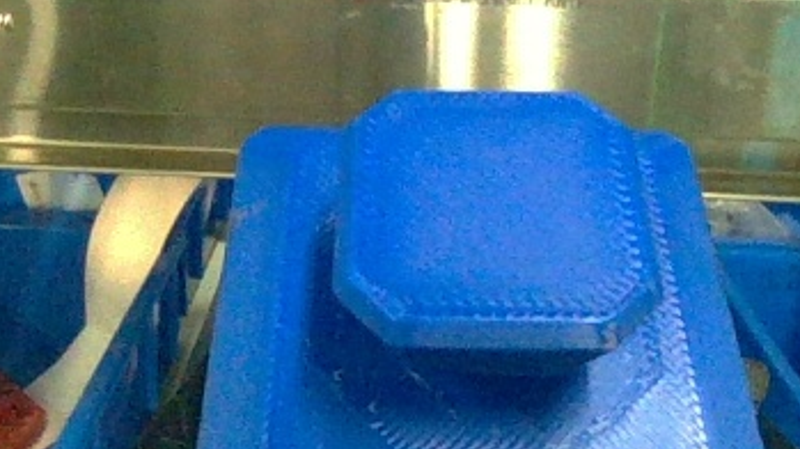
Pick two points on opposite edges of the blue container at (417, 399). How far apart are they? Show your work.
True span ≈ 4.0 cm
Edges: (207, 399), (748, 399)
Span in pixels = 748 - 207 = 541 px
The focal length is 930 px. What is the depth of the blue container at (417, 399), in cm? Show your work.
Depth = focal length * true span / span in pixels = 930 * 4.0 / 541 = 6.9 cm
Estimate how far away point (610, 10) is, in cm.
39.0
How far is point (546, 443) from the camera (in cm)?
6.4
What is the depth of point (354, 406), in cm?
6.6
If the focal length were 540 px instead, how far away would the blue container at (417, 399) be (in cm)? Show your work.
Depth = focal length * true span / span in pixels = 540 * 4.0 / 541 = 4.0 cm
